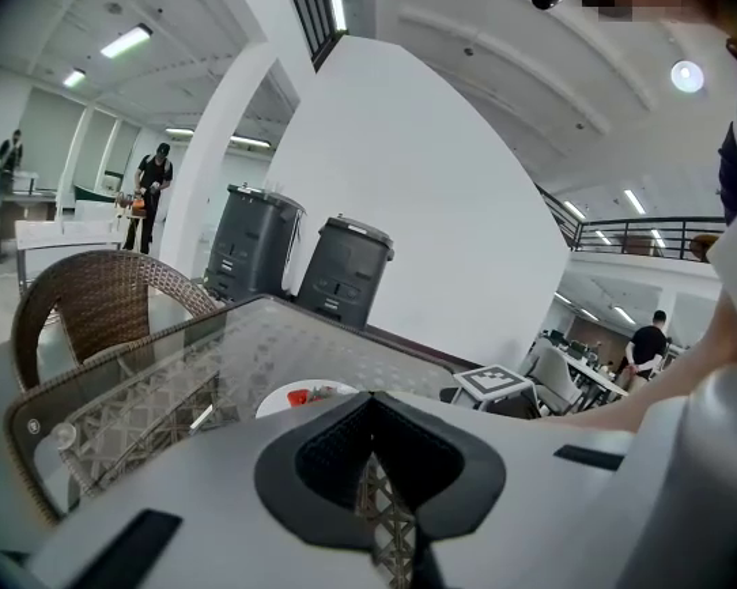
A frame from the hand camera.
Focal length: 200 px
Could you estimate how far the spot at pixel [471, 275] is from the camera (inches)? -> Approximately 83.3 in.
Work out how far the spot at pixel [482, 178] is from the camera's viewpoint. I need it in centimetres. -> Somewhere near 187.6 cm.
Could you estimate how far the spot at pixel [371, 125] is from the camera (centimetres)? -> It's roughly 176.6 cm from the lens.
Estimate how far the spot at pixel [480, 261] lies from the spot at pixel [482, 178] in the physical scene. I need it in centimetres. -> I get 91.2 cm.
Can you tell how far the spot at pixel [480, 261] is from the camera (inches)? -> 81.9 in from the camera.
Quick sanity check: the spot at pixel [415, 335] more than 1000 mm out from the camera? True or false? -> True.
